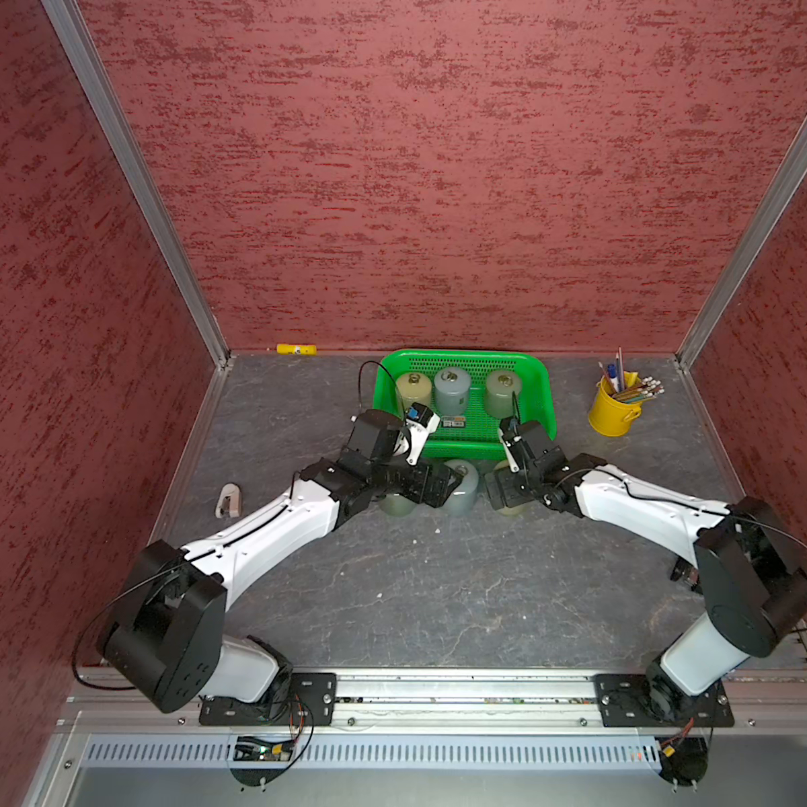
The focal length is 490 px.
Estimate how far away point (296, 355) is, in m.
1.245
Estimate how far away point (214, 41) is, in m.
0.749
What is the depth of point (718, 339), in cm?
114.9
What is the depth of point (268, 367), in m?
1.205
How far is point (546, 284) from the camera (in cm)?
111.1
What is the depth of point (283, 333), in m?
1.228
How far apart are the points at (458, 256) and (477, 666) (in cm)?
78.4
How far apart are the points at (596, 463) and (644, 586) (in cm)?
36.8
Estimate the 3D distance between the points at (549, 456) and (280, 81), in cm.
73.6
